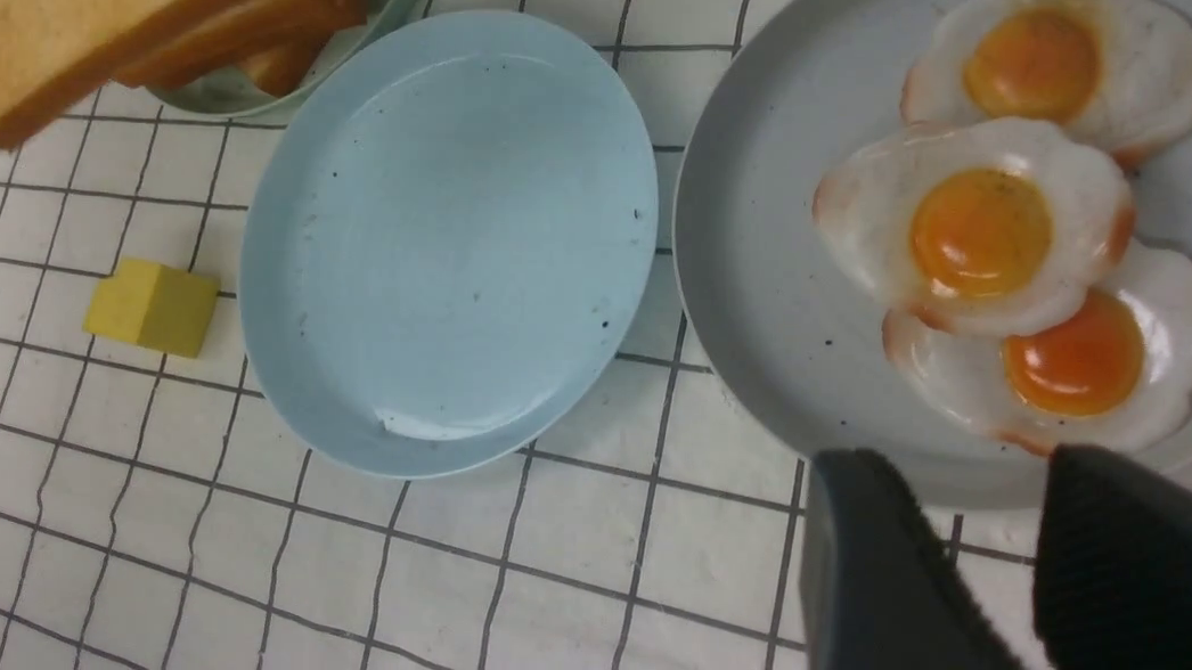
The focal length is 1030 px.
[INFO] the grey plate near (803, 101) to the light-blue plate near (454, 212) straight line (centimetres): 14.3
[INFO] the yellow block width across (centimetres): 3.5
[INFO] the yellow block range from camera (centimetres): 43.6
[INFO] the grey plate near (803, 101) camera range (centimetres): 35.9
